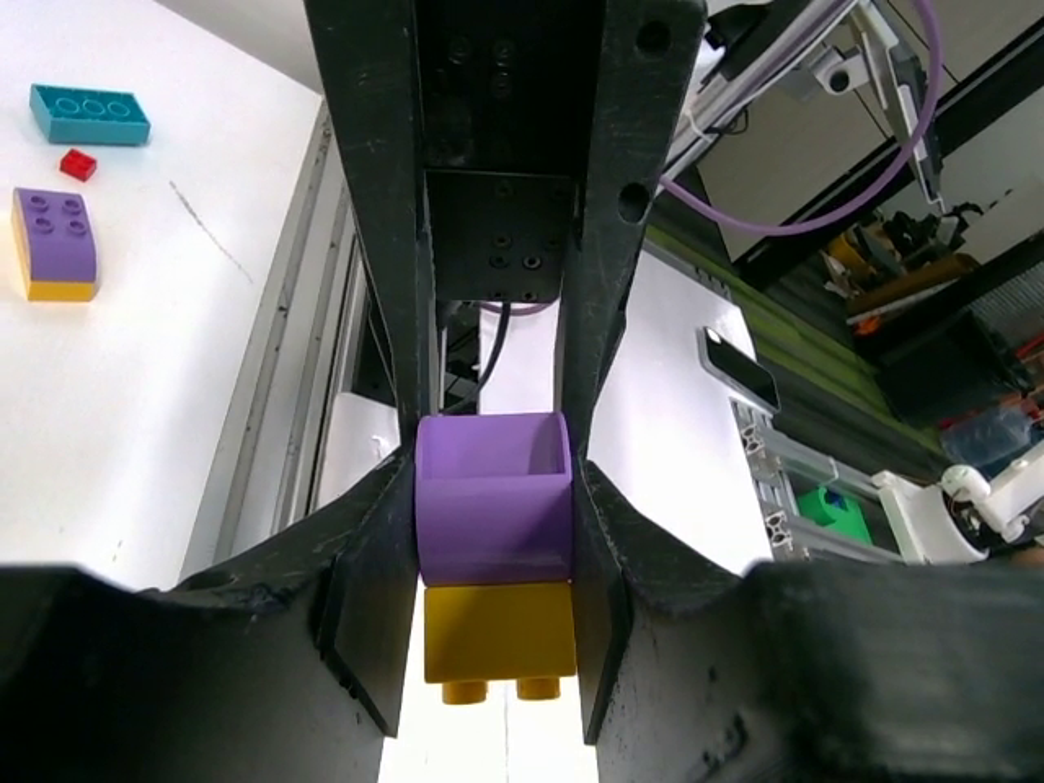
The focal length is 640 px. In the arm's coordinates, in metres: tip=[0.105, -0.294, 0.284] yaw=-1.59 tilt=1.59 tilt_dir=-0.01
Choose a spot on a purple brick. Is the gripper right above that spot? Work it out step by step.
Purple brick: pixel (495, 473)
Spot straight below the gripper: (495, 468)
Gap right in the image ≈ -0.004 m
Gap up in the image ≈ -0.007 m
Image right, in the arm's axes = (cos(yaw), sin(yaw)) = (cos(-1.59), sin(-1.59)) = (-0.019, -1.000)
Image up, in the arm's axes = (-sin(yaw), cos(yaw)) = (1.000, -0.019)
Move = gap right × image right + gap up × image up = -0.004 × (-0.019, -1.000) + (-0.007) × (1.000, -0.019) = (-0.007, 0.004) m
Goal = tip + move = (0.105, -0.294) + (-0.007, 0.004) = (0.098, -0.290) m
Length of the move = √((-0.007)² + 0.004²) = 0.008 m
Lined up (within 0.02 m)? 0.008 < 0.02, so yes
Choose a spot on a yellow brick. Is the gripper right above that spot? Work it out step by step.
Yellow brick: pixel (491, 632)
Spot straight below the gripper: (495, 468)
Gap right in the image ≈ 0.007 m
Gap up in the image ≈ -0.034 m
Image right, in the arm's axes = (cos(yaw), sin(yaw)) = (cos(-1.59), sin(-1.59)) = (-0.019, -1.000)
Image up, in the arm's axes = (-sin(yaw), cos(yaw)) = (1.000, -0.019)
Move = gap right × image right + gap up × image up = 0.007 × (-0.019, -1.000) + (-0.034) × (1.000, -0.019) = (-0.034, -0.006) m
Goal = tip + move = (0.105, -0.294) + (-0.034, -0.006) = (0.071, -0.300) m
Length of the move = √((-0.034)² + (-0.006)²) = 0.035 m
Lined up (within 0.02 m)? 0.035 ≥ 0.02, so no
